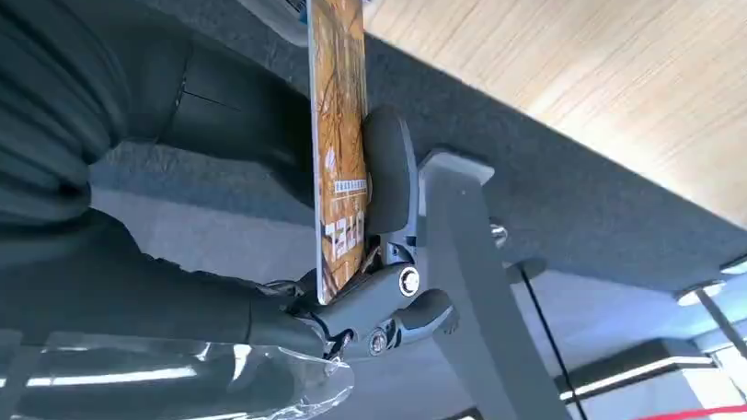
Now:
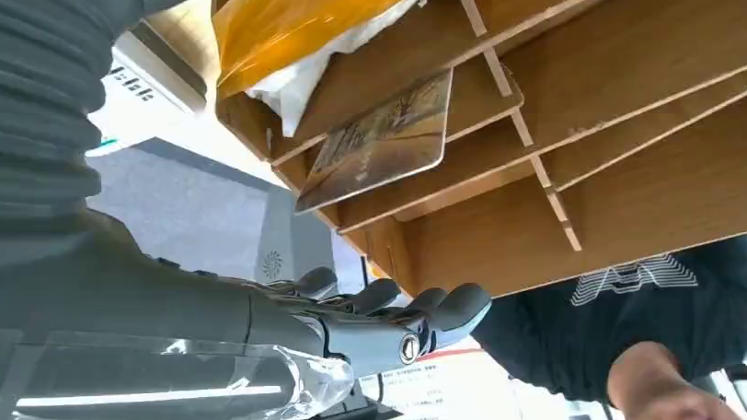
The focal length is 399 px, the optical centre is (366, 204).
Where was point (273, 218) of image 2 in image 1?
[439, 266]
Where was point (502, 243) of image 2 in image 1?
out of view
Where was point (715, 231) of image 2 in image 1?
out of view
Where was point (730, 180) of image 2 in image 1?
out of view
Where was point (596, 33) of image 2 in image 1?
out of view
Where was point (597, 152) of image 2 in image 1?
out of view
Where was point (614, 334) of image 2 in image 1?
out of view
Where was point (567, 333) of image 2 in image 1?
out of view
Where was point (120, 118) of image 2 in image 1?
out of view
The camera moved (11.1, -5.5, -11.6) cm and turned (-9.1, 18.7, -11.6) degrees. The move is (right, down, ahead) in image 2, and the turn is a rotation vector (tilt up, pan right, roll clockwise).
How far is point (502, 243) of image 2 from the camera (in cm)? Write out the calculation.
Match in image 1: out of view, so can't triangulate
Estimated depth ≈ 22.8 cm
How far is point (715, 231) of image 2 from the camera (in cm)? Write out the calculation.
Match in image 1: out of view, so can't triangulate
Estimated depth ≈ 18.0 cm
